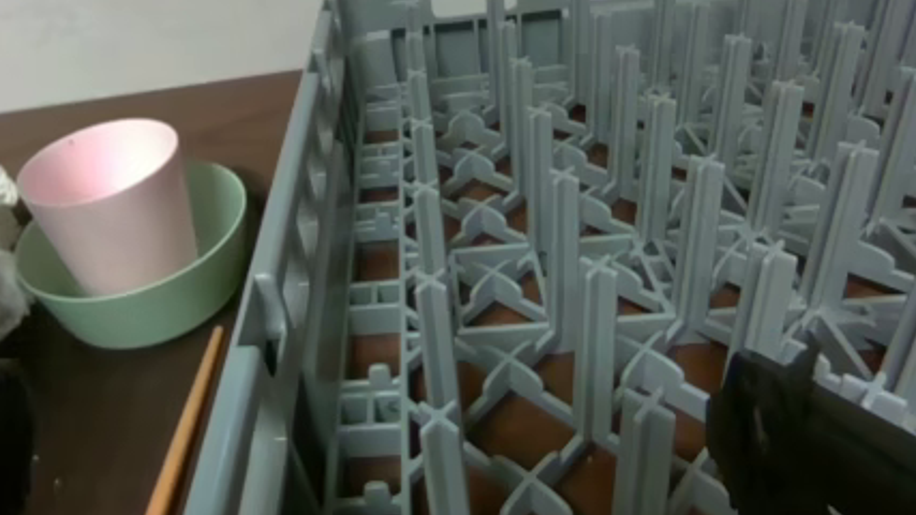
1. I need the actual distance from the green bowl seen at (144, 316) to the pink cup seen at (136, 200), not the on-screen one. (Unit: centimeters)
5.5 cm.
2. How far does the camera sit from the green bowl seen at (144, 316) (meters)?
0.318 m.
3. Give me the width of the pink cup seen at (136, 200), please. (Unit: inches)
2.5 in.
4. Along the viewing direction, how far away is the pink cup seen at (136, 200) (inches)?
12.0 in.
